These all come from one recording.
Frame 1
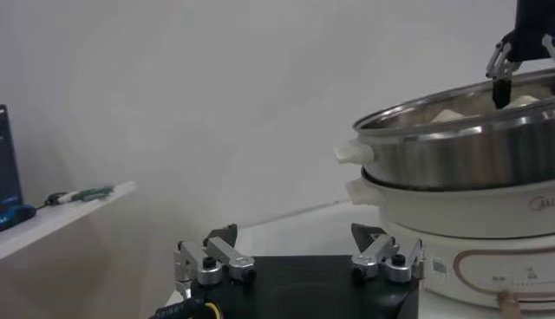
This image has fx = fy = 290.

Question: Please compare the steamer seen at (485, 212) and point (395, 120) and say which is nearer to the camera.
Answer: the steamer seen at (485, 212)

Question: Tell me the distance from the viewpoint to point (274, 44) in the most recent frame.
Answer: approximately 26.4 inches

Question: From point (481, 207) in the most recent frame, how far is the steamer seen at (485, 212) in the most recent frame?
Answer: approximately 0.3 inches

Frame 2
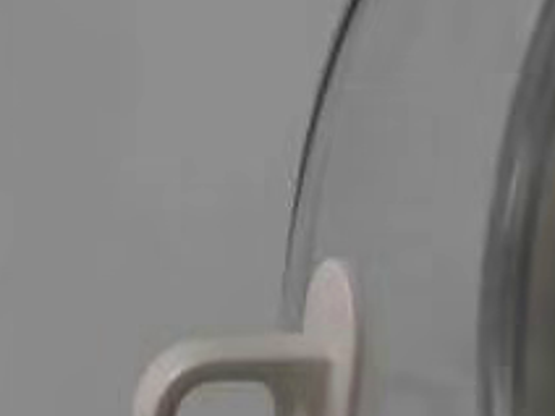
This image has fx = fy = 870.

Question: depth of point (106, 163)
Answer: approximately 20.2 inches

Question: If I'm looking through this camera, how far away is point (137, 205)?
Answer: approximately 20.3 inches

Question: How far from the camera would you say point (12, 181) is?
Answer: approximately 20.0 inches

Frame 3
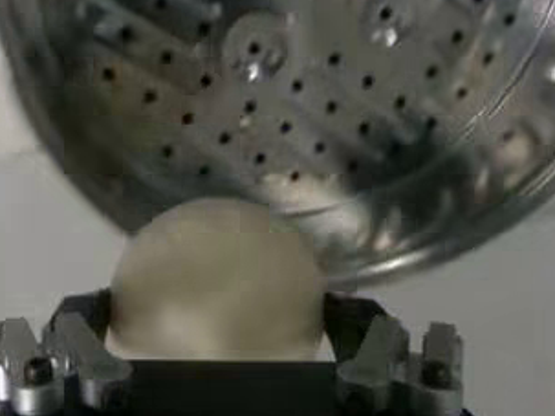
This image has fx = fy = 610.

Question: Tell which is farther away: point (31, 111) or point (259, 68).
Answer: point (259, 68)

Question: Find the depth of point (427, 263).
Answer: approximately 12.6 inches

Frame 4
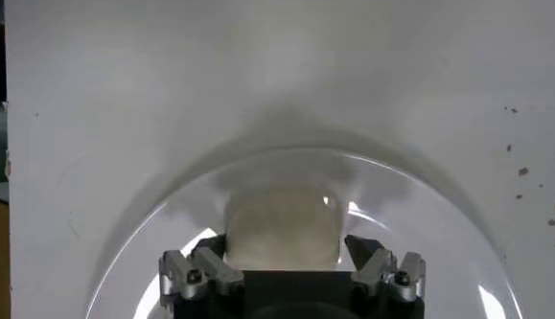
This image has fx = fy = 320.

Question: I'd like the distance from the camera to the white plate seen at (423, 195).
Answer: approximately 9.1 inches

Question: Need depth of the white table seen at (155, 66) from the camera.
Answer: approximately 9.9 inches

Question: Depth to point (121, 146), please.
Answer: approximately 9.6 inches

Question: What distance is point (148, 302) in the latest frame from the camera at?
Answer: approximately 8.7 inches

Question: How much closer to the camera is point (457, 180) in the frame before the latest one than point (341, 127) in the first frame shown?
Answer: 14.6 inches

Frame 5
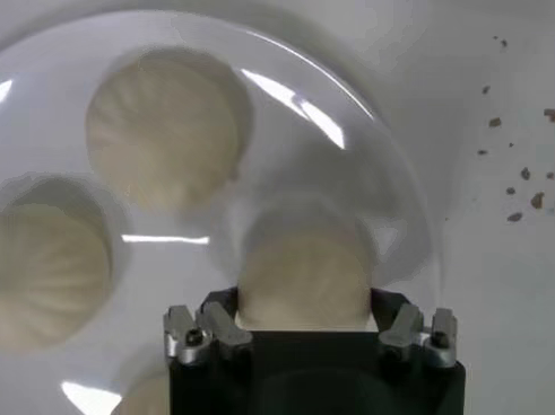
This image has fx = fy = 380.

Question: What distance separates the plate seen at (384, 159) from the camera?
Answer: approximately 8.7 inches

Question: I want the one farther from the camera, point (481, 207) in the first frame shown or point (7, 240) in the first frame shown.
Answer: point (7, 240) in the first frame shown

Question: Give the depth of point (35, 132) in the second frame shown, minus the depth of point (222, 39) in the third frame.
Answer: 7.7 inches

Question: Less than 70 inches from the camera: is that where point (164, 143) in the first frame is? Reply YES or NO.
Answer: YES

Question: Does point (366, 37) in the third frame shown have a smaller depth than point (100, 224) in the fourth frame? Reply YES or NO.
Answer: NO

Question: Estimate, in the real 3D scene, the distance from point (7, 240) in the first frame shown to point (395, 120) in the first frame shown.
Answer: approximately 23.6 inches

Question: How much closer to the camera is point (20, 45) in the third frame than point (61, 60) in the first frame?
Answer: 18.9 inches

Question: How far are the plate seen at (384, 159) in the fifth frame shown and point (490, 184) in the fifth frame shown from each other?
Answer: approximately 3.3 inches

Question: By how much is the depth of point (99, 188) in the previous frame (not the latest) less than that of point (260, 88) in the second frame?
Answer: 11.2 inches

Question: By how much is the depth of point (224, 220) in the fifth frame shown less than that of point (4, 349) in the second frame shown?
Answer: 10.5 inches

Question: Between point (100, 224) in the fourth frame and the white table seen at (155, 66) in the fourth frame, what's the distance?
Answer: approximately 5.1 inches

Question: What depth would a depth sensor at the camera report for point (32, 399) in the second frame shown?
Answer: approximately 19.8 inches

